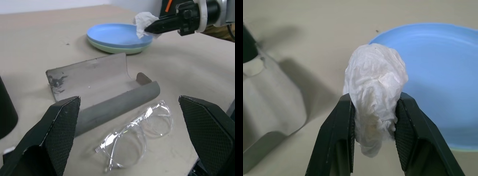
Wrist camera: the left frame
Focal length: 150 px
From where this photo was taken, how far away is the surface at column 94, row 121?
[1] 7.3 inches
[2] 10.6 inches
1
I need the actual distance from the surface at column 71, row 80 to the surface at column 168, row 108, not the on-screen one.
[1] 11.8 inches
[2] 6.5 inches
2
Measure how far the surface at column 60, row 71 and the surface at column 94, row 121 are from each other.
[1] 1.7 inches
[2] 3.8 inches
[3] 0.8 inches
2
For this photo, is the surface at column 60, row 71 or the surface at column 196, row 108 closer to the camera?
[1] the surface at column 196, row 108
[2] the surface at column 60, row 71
1
